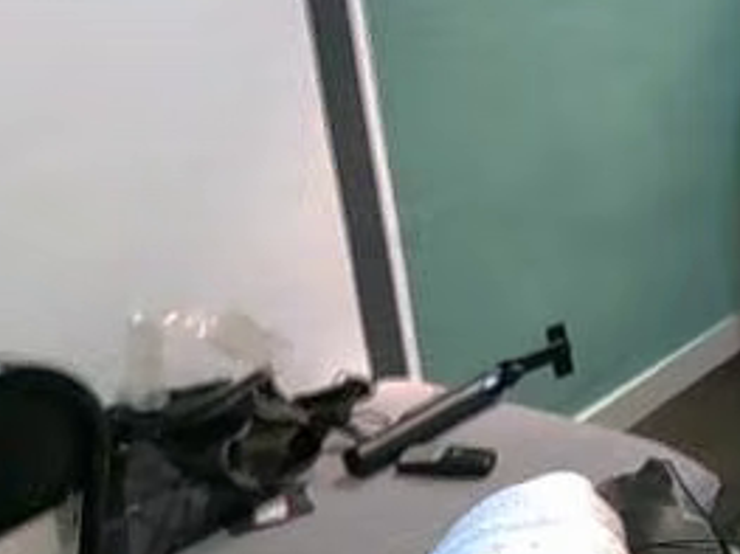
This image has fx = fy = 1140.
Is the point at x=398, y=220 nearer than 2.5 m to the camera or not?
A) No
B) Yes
B) Yes
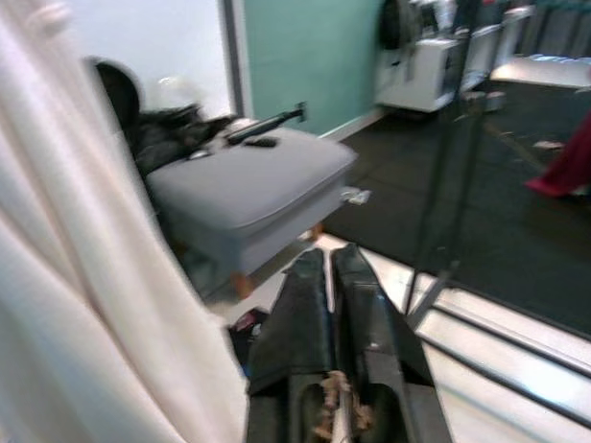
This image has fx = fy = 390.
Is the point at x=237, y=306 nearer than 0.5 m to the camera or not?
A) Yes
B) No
B) No
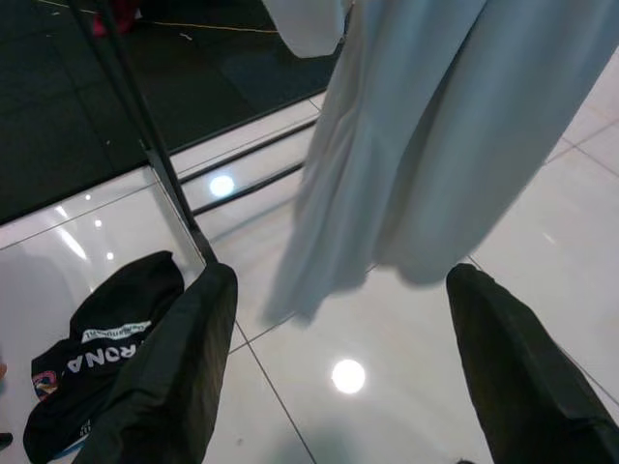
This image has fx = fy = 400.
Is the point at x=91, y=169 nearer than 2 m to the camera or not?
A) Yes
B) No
A) Yes
